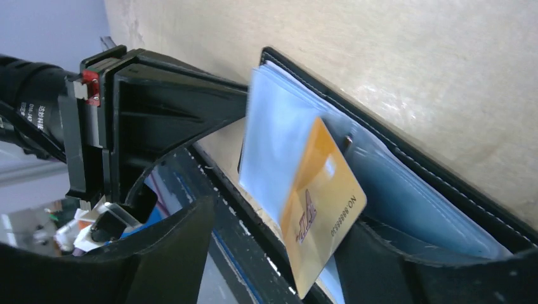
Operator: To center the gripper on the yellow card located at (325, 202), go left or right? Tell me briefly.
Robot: Relative to the gripper, the yellow card located at (325, 202) is on the right.
